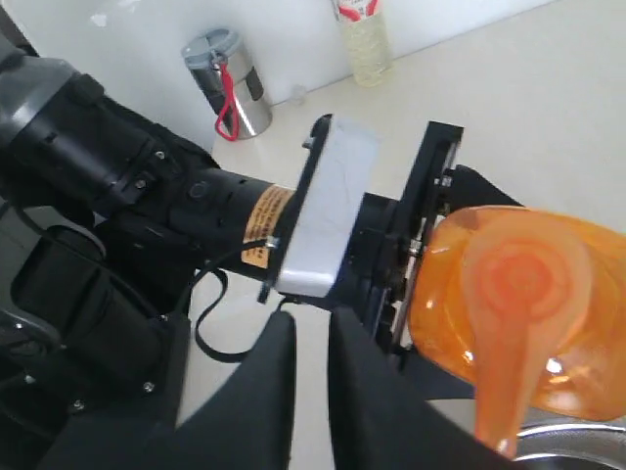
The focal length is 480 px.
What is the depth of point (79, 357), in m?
0.386
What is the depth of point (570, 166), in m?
0.484
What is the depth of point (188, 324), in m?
0.497
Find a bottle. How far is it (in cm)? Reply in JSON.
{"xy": [359, 17], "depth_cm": 63.2}
